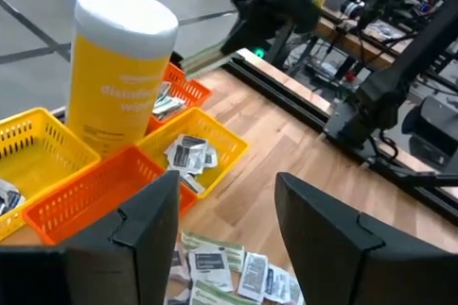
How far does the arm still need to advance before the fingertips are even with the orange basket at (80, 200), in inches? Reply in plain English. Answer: To be level with the orange basket at (80, 200), the gripper must still advance 8 inches.
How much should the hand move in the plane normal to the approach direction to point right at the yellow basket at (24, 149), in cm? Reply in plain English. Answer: In the gripper's own frame, pointing the fingers straight at the yellow basket at (24, 149) calls for a shift of 24 centimeters to the left and 9 centimeters down.
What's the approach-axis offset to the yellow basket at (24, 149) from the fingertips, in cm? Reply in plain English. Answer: Along the tool axis, the yellow basket at (24, 149) sits beyond the tool tip by 26 centimeters.
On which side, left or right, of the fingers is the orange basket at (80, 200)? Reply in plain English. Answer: Measured against the claw, the orange basket at (80, 200) lies left.
